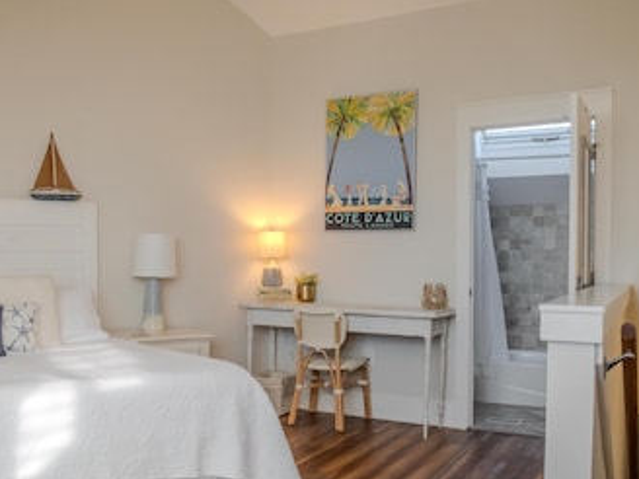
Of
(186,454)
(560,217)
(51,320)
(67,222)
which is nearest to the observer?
(186,454)

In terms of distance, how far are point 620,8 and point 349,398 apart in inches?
118

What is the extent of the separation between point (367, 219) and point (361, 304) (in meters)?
0.61

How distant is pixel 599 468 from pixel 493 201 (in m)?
4.38

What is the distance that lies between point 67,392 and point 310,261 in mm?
3150

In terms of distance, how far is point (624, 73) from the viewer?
4.61m

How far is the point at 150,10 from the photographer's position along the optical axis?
511cm

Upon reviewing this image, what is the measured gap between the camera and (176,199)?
5.18m

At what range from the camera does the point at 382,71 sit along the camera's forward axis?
5.36 metres

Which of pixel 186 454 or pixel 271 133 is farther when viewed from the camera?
pixel 271 133

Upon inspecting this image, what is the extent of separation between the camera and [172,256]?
4824 mm

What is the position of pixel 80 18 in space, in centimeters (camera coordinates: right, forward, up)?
(-155, 474, 143)

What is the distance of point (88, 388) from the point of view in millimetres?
2659

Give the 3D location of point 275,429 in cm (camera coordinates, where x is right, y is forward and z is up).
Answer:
(-19, 306, -80)

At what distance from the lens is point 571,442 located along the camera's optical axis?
2339mm

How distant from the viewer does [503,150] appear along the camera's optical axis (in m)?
6.41

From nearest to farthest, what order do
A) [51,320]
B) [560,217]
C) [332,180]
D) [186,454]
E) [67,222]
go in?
1. [186,454]
2. [51,320]
3. [67,222]
4. [332,180]
5. [560,217]

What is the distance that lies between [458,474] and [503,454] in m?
0.53

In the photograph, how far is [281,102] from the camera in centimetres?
576

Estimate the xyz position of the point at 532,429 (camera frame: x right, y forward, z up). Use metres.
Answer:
(1.40, 4.99, -1.26)

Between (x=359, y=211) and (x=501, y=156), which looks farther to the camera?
(x=501, y=156)

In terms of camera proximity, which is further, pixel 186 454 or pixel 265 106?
pixel 265 106

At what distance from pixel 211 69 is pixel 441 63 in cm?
162
